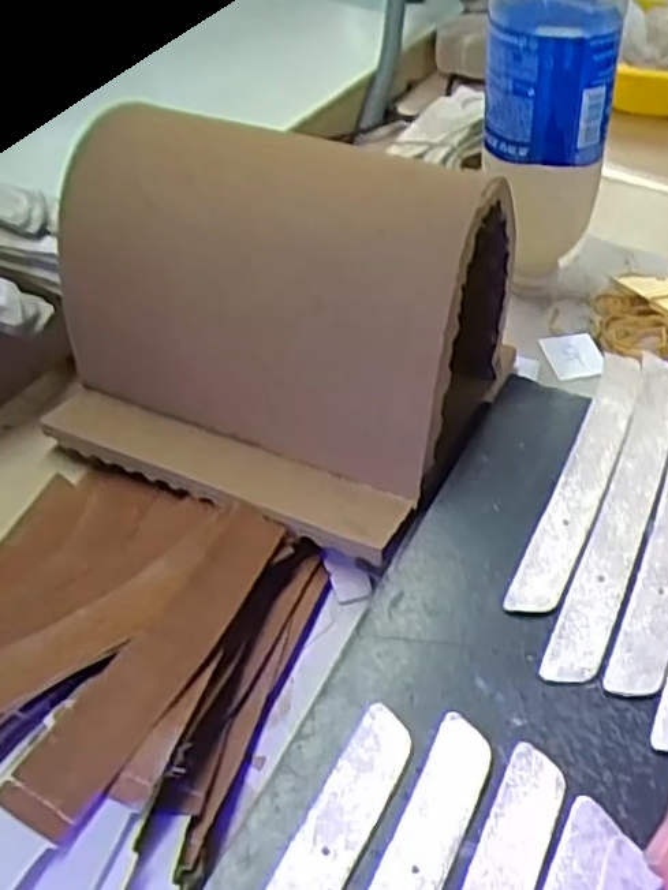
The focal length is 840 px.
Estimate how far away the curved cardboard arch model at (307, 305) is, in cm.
36.7
